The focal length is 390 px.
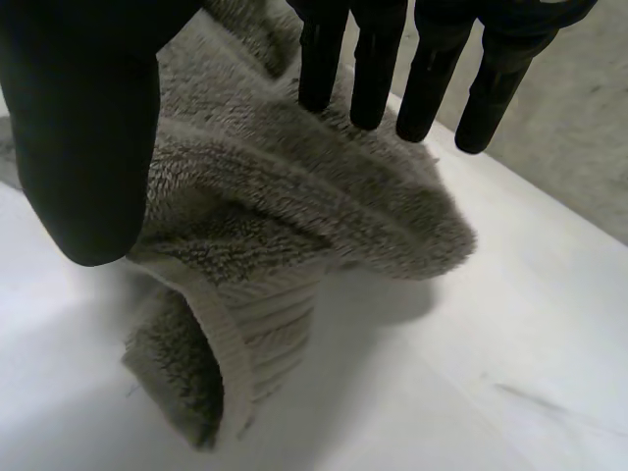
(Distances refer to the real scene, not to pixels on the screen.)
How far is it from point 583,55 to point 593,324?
45.9 cm

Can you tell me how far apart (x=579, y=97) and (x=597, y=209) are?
0.17 m

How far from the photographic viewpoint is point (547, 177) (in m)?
0.60

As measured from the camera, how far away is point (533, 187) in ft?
1.96

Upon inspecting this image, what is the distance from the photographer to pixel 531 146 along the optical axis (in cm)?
60.8

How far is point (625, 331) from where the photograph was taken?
11.25 inches

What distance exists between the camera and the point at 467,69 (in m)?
0.65

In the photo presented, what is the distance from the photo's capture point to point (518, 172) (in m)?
0.62

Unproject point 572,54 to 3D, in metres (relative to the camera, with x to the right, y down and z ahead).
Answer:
(0.379, -0.257, 0.553)

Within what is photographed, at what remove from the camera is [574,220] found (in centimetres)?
52.9

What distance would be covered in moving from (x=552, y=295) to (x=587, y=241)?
23.7 centimetres

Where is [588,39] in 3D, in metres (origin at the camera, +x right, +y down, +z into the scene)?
(0.391, -0.271, 0.539)

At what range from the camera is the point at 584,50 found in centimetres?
54.5

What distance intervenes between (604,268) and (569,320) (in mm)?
180

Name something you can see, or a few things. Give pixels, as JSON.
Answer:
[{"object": "ribbed hem", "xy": [231, 343]}, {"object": "towel", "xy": [295, 217]}]
